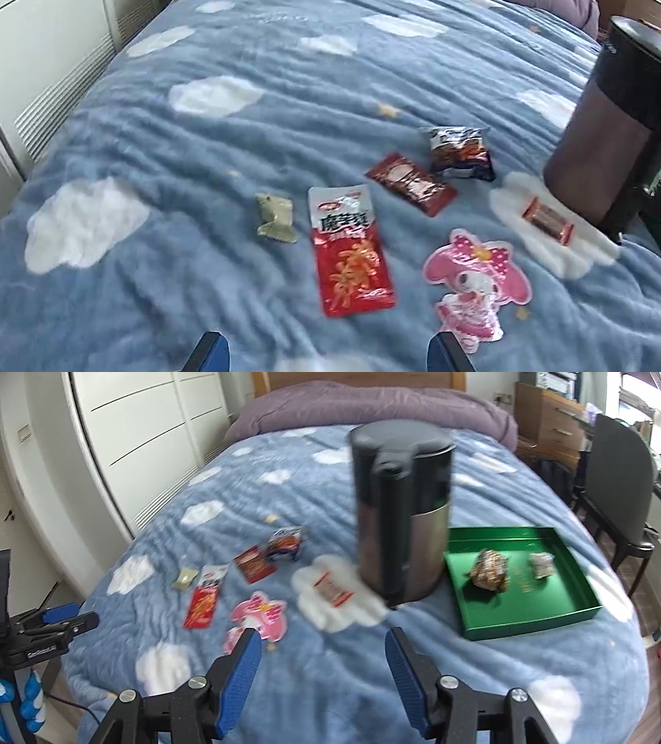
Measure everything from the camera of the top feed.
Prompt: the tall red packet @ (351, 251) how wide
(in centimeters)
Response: 6.2 cm.

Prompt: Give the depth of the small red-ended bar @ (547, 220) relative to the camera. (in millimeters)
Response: 364 mm.

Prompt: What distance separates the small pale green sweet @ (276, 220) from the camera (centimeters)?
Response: 34.8 cm.

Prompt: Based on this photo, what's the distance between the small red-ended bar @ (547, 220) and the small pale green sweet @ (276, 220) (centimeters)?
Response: 29.1 cm.

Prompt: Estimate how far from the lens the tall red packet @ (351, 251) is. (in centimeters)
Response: 34.7 cm.

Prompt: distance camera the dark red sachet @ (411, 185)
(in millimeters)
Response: 392 mm.

